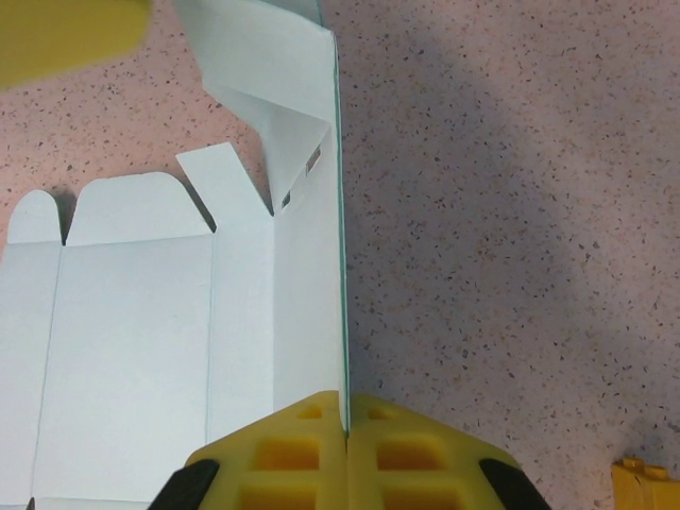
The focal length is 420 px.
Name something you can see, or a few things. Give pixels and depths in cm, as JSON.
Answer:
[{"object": "paper box", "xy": [139, 320], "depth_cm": 23.7}]

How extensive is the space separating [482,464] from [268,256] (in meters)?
0.190

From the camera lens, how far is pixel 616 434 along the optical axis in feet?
0.751

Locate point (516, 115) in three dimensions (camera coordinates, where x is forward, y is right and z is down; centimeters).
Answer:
(27.2, 11.5, -9.5)

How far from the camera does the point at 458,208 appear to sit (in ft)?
0.850

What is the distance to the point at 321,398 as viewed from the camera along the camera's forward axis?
0.086 metres

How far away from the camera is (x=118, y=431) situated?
22.5cm

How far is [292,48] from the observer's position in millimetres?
101

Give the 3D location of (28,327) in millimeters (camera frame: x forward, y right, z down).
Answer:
(239, -182, 40)

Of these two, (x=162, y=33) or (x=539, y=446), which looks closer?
(x=539, y=446)

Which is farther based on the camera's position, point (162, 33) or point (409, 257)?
point (162, 33)

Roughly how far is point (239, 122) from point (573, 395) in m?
0.263

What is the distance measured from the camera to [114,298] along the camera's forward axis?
240mm

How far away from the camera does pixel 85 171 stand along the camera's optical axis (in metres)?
0.268

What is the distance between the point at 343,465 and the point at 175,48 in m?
0.310

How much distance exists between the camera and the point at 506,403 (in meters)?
0.233

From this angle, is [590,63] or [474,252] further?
[590,63]

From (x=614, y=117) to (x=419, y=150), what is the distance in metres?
0.132
